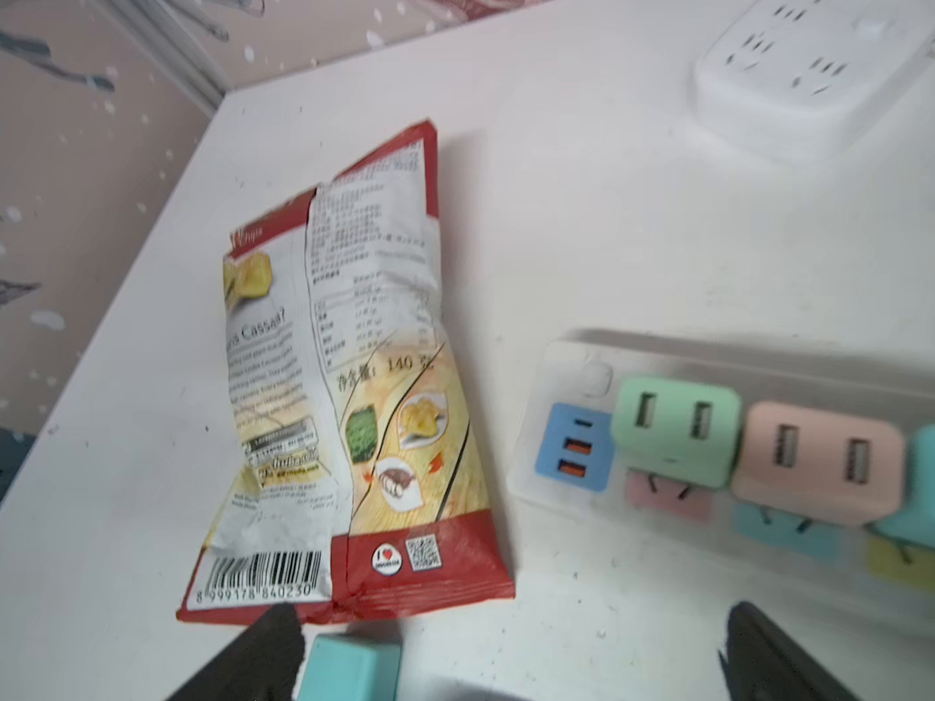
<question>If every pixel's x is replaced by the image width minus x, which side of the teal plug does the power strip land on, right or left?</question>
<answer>left</answer>
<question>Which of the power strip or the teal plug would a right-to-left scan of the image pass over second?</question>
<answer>the teal plug</answer>
